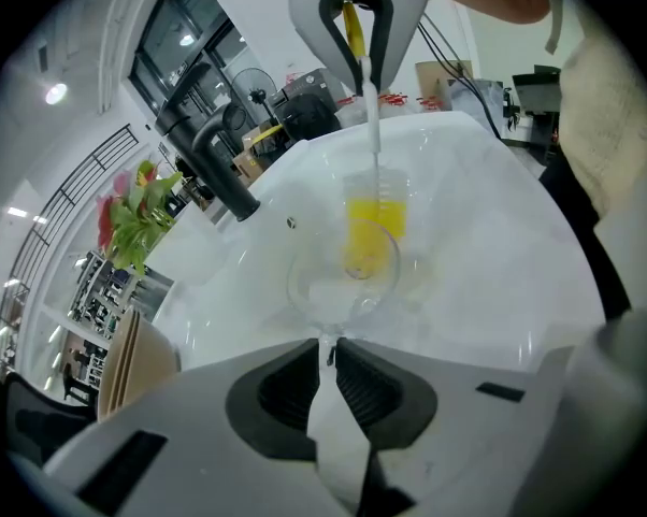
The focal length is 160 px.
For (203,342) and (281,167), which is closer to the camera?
(203,342)

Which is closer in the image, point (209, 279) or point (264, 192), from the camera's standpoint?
point (209, 279)

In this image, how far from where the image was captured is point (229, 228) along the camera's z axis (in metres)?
0.22

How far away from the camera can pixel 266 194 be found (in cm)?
24.9

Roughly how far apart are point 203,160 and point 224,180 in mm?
35

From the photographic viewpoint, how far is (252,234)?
0.624 ft

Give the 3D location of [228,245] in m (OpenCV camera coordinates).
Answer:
(-0.124, -0.017, 0.194)

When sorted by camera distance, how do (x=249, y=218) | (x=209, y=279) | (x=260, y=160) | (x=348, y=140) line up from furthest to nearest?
(x=260, y=160)
(x=348, y=140)
(x=249, y=218)
(x=209, y=279)

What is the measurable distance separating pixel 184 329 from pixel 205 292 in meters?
0.05

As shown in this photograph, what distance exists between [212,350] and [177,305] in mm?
106

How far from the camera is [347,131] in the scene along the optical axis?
0.33m

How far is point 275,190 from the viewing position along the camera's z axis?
245 millimetres

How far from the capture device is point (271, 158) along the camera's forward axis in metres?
1.85

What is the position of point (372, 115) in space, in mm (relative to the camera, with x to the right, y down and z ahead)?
(37, -109, 98)

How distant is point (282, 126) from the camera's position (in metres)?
1.50

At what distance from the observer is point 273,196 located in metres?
0.24

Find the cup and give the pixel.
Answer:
(342, 279)

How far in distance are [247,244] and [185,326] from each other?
0.11m
